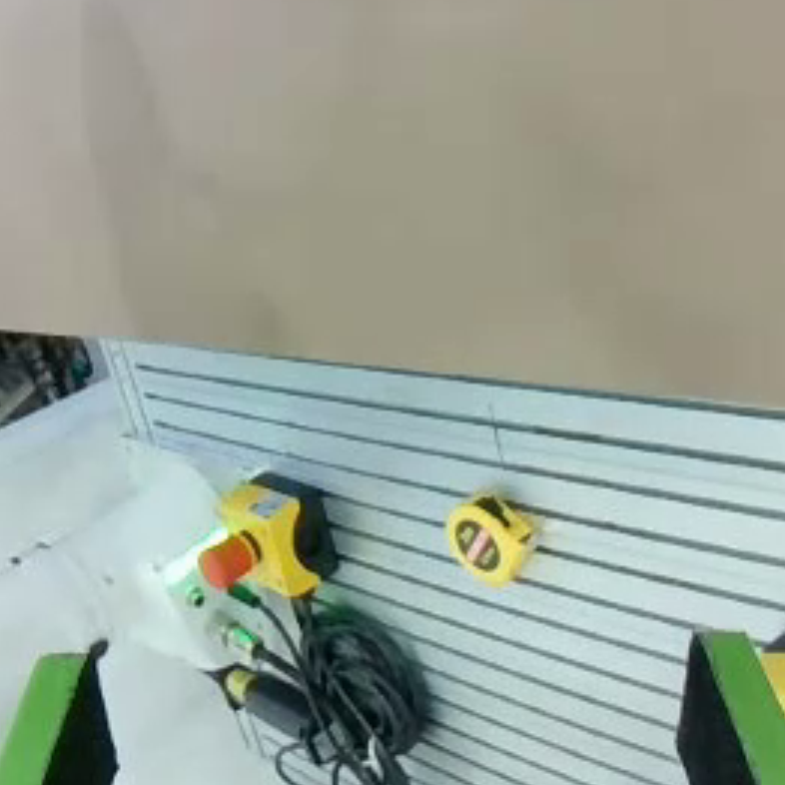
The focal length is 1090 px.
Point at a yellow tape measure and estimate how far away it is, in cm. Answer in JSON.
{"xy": [492, 537], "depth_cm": 70.3}
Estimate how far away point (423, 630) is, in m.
0.853
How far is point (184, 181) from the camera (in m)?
0.581
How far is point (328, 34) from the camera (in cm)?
45.5
